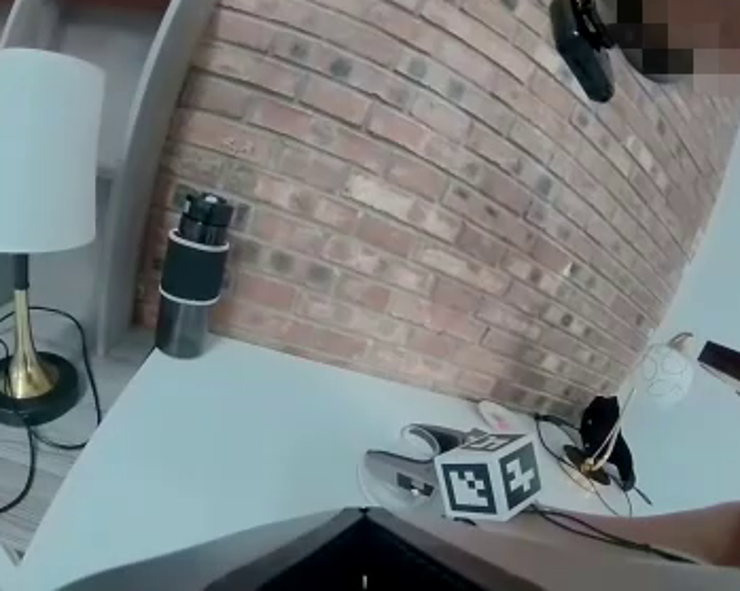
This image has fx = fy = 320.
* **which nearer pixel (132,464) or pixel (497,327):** pixel (132,464)
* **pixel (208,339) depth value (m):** 0.551
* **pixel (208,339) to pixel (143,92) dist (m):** 0.408
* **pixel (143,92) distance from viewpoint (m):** 0.326
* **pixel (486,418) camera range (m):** 0.702
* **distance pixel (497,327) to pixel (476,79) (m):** 0.514
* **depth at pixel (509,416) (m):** 0.766
